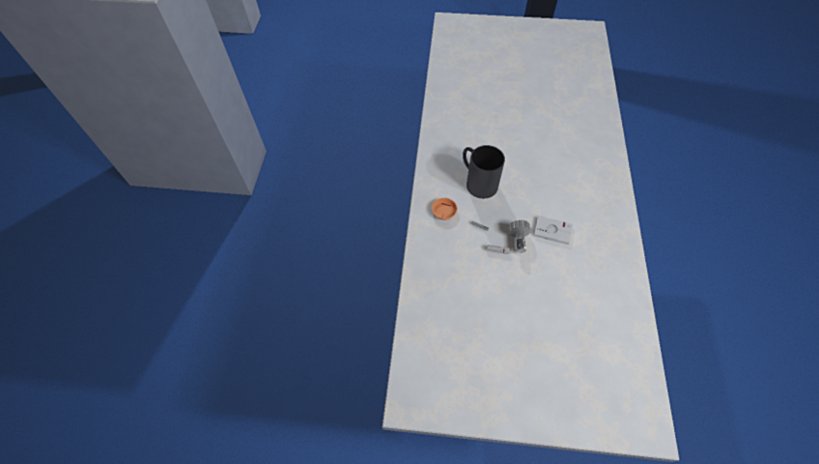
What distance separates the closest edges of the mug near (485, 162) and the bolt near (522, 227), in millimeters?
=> 98
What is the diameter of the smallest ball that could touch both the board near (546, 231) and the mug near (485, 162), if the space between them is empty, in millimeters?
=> 114
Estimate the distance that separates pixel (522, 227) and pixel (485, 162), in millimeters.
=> 196
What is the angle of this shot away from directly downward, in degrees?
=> 32
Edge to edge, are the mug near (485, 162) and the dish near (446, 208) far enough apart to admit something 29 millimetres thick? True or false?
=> true
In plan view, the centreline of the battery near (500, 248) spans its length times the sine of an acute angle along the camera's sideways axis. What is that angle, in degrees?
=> 78
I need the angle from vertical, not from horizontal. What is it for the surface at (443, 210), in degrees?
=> 90
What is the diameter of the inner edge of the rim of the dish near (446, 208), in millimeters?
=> 55
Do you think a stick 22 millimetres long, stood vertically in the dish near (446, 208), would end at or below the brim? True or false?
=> false
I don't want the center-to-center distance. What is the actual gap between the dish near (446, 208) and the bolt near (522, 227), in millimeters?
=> 122
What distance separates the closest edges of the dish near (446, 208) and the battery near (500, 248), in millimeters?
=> 103
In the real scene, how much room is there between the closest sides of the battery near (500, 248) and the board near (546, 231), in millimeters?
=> 70
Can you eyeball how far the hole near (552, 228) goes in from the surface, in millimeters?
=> 5
